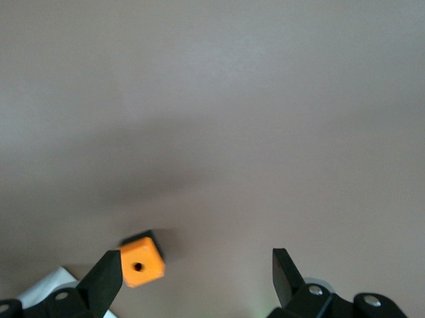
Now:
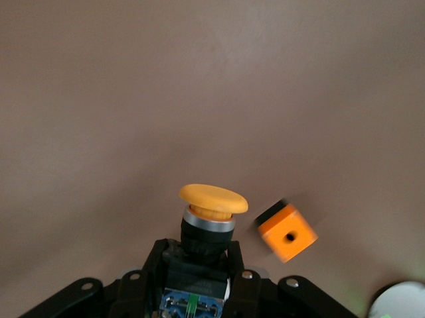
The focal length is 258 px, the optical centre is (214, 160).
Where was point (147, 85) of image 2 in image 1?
[44, 92]
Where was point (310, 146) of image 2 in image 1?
[186, 190]
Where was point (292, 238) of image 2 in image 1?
[140, 268]
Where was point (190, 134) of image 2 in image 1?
[76, 148]
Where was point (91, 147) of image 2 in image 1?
out of view
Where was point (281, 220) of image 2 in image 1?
[133, 250]
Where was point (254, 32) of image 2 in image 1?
[155, 76]
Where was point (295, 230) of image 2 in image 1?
[144, 261]
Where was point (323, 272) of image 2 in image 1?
[175, 304]
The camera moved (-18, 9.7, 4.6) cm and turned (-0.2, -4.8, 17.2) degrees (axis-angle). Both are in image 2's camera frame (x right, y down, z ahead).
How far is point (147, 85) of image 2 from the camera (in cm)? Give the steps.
Same point in image 1: (44, 92)
Lens distortion: small
Without the rotation = (44, 92) rotated by (0.2, 4.8, -17.2) degrees = (61, 142)
Disparity in x = 61 − 147 = -86 px
Pixels from centre = 61 − 214 = -153 px
Depth = (focal length × move right − pixels from centre × move ahead) / disparity = (258 × (-18) − (-153) × 4.6) / (-86) = (-4644 − (-703.8)) / (-86) = -3940.2 / (-86) = 45.8 cm
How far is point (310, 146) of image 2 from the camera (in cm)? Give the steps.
Same point in image 1: (186, 190)
Lens distortion: small
Without the rotation = (186, 190) rotated by (0.2, 4.8, -17.2) degrees = (217, 193)
Disparity in x = 217 − 310 = -93 px
Pixels from centre = 217 − 214 = 3 px
Depth = (focal length × move right − pixels from centre × move ahead) / disparity = (258 × (-18) − 3 × 4.6) / (-93) = (-4644 − 13.8) / (-93) = -4657.8 / (-93) = 50.1 cm
